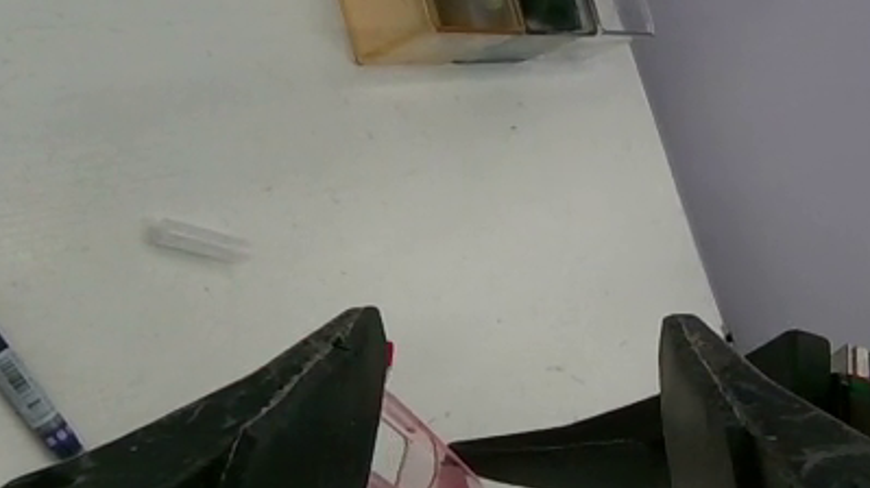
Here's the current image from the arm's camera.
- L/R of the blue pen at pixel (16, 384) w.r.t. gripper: left
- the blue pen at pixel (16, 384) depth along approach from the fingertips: 66 millimetres
